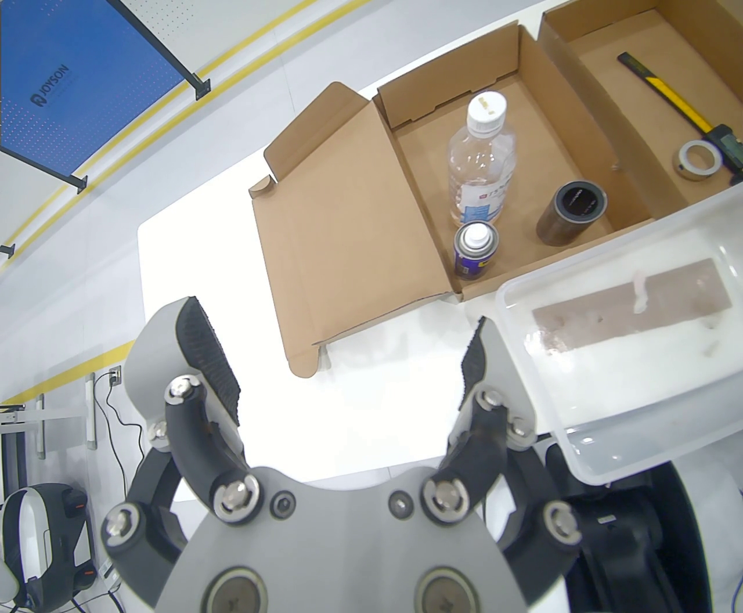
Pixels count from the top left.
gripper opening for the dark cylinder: 5 centimetres
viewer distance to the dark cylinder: 30 centimetres
